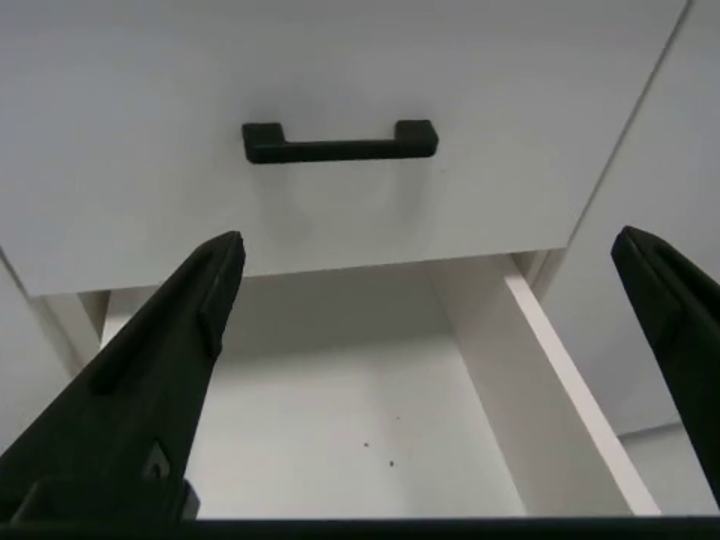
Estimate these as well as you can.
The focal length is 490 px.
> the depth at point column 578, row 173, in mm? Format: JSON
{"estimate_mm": 340}
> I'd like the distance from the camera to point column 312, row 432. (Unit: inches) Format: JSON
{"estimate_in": 17.5}
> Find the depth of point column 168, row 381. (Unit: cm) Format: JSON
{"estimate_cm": 8.9}
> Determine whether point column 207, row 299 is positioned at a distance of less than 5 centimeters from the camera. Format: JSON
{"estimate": false}
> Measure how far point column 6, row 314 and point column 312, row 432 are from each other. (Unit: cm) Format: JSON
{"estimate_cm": 24.5}
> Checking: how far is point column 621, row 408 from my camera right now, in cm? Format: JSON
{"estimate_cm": 64.9}
